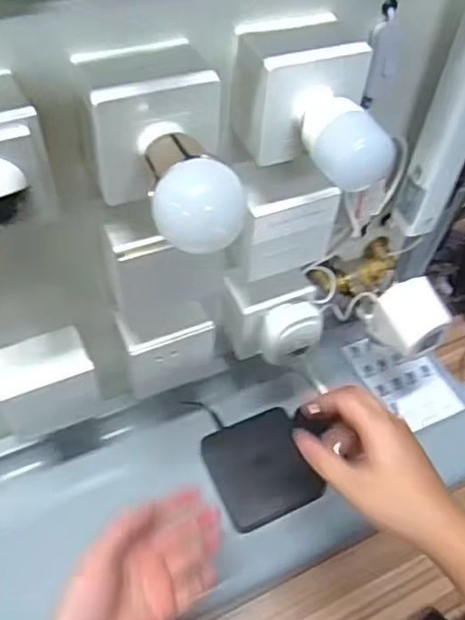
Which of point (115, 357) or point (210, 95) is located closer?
point (210, 95)

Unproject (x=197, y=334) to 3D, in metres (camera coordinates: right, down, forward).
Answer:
(-0.035, 0.025, 0.611)

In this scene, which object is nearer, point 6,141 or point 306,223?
point 6,141

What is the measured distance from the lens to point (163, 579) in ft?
1.557

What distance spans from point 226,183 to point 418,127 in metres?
0.319

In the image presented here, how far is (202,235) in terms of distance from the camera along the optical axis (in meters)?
0.366

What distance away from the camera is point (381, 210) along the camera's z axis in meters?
0.658

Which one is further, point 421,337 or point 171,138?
point 421,337

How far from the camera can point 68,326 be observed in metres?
0.598

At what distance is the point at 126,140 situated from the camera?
1.329ft

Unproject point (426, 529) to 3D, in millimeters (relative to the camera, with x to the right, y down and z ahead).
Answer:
(132, 149, 412)

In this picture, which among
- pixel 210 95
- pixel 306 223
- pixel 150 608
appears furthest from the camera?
pixel 306 223

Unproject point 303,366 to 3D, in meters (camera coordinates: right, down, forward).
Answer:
(0.091, 0.073, 0.779)

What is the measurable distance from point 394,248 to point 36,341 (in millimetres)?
436

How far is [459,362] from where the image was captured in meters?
0.923

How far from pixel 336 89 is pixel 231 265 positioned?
0.230 meters

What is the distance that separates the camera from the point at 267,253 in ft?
1.828

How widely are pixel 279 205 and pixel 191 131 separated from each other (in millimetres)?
129

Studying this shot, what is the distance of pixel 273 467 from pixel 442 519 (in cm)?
30.9

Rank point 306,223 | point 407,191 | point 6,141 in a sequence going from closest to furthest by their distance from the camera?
point 6,141 < point 306,223 < point 407,191

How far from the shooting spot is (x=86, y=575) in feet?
1.414

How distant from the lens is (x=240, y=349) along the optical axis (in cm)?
69.1

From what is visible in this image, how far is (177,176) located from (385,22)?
257 mm
